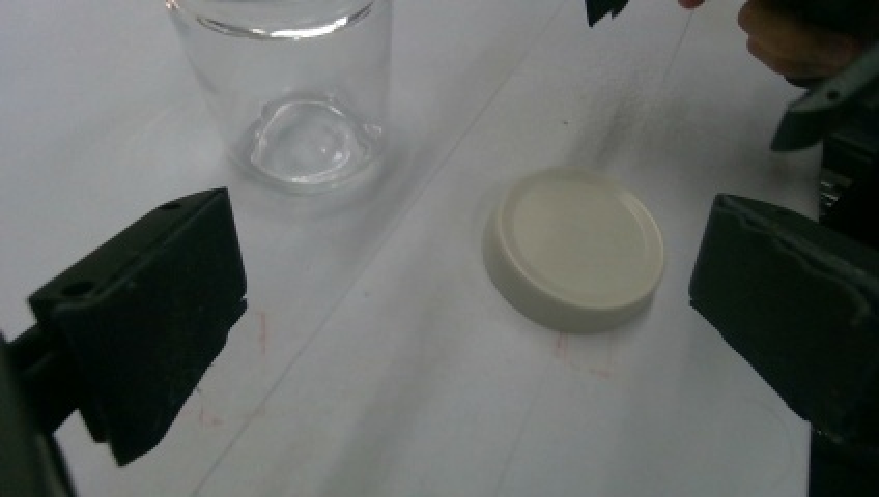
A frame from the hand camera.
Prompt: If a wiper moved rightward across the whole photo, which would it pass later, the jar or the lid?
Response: The lid

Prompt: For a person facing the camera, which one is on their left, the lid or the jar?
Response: The lid

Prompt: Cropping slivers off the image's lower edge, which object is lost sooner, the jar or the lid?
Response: The lid

